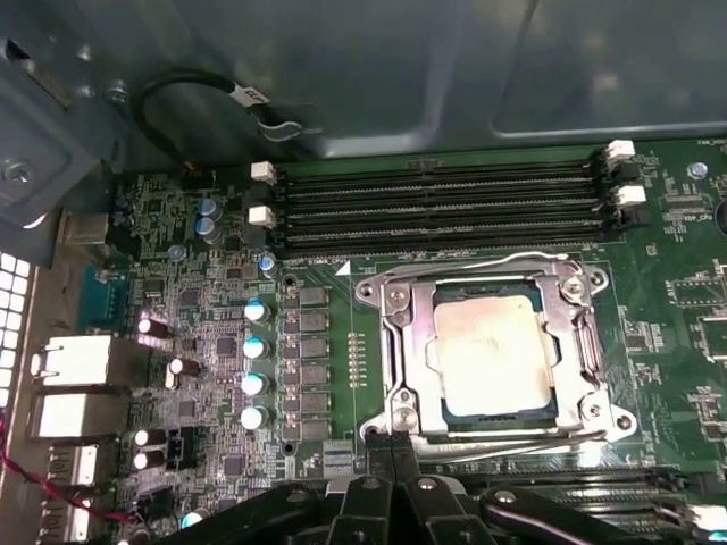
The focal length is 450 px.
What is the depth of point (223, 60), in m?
0.15
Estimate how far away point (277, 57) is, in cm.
15.1
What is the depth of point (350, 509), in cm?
9.7
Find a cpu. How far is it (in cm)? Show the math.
Location: (494, 358)
Edge pixels: (427, 359), (553, 352)
Size in pixels = √((553 - 427)² + (359 - 352)²) = 126 px
Real size ≈ 4.8 cm
Depth = focal length × real size / size in pixels = 450 × 4.8 / 126 = 17.1 cm
